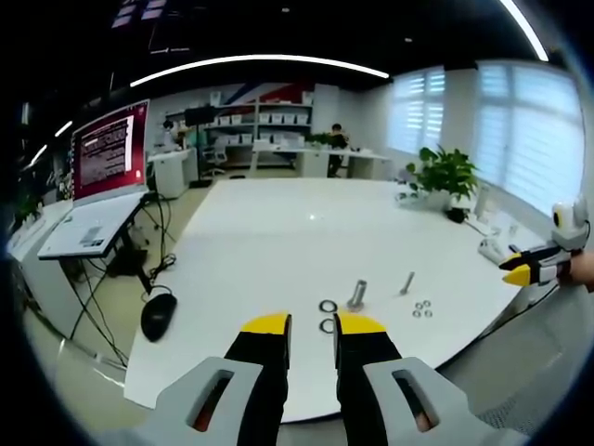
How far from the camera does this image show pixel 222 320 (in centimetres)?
30.5

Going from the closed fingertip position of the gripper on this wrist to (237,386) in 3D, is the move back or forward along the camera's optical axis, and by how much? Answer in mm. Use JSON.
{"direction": "back", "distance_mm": 80}

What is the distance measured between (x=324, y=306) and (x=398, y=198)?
2.392 ft

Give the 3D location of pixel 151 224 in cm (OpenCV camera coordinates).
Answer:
(-215.2, -3.3, 202.8)

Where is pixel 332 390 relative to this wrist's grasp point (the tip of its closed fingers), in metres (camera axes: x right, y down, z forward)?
(0.035, 0.185, 0.085)

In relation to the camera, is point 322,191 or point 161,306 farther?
point 322,191

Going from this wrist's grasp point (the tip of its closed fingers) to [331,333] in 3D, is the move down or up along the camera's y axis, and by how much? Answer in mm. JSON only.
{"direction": "down", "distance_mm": 134}

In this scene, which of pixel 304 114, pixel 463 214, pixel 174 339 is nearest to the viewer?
pixel 174 339

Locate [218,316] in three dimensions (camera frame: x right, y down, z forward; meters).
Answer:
(-0.172, 0.167, 0.312)

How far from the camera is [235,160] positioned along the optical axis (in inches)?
188.61

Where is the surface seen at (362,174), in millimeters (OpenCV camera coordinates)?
(1045, -1056, 3767)

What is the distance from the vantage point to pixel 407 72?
276.0cm

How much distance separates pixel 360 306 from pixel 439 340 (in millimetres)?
184

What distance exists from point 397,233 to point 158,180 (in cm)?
361.5

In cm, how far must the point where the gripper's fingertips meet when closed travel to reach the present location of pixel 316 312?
24.9

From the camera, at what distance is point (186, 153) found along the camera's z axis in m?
2.941

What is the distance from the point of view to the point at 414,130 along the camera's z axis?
118.61 inches

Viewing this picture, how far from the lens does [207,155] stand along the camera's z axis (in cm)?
408.1

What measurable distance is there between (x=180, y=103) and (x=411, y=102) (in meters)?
5.913

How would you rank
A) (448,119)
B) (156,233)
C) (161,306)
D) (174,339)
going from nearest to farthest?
(174,339) < (161,306) < (156,233) < (448,119)

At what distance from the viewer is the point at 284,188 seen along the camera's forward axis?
1024 mm

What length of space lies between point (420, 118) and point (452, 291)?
360.5cm

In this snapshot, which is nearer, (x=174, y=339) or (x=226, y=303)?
(x=174, y=339)

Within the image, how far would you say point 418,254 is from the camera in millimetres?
541

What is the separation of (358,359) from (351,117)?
619.3cm

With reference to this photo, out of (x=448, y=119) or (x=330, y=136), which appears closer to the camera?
(x=448, y=119)

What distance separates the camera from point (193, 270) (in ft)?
1.339
